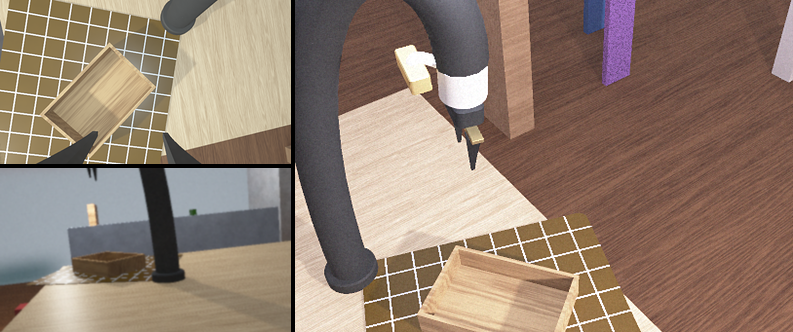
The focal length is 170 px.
**Question:** Let me know the depth of the tray at x=99, y=98.
[A] 30 cm
[B] 43 cm
[C] 62 cm
[D] 88 cm
**Answer:** B

**Question:** How far from the camera would you say the surface at x=80, y=112 is?
[A] 42 cm
[B] 21 cm
**Answer:** A

**Question:** Work out how far the surface at x=161, y=129 is from the camera's viewpoint.
[A] 85 cm
[B] 45 cm
**Answer:** B

**Question:** For this image, determine the depth of the surface at x=27, y=76.
[A] 78 cm
[B] 41 cm
**Answer:** B

**Question:** What depth would a depth sensor at the camera report for the surface at x=277, y=88?
[A] 24 cm
[B] 48 cm
**Answer:** B

